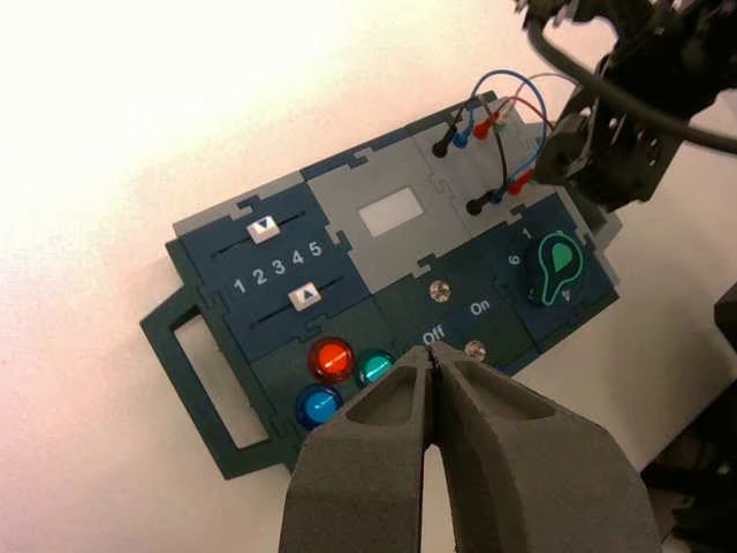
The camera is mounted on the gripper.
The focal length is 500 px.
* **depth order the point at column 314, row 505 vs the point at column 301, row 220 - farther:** The point at column 301, row 220
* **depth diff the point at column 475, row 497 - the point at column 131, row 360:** -30.3 cm
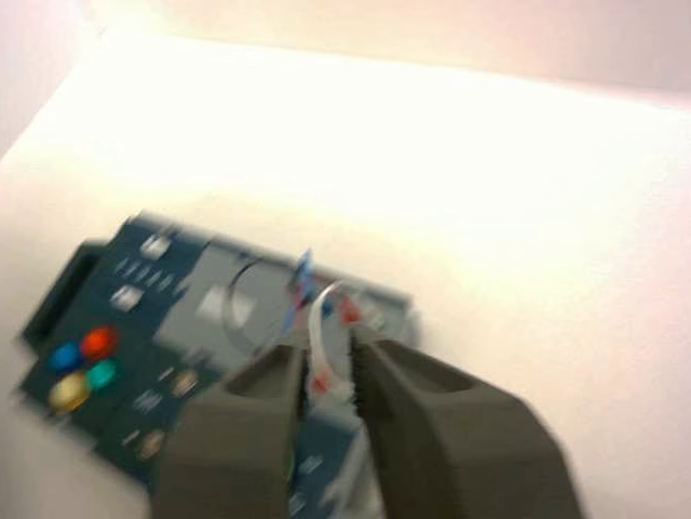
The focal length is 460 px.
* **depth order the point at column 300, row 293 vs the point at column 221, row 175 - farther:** The point at column 221, row 175
